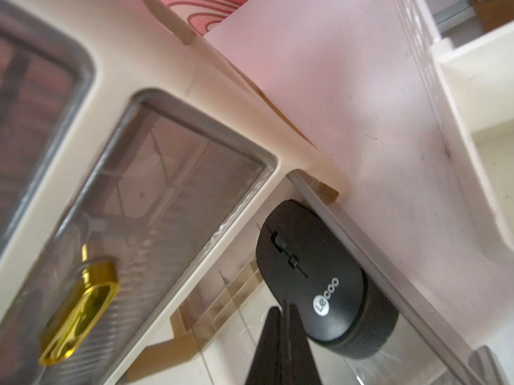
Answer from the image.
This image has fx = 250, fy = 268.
The length of the gold handle is about 0.05 m.
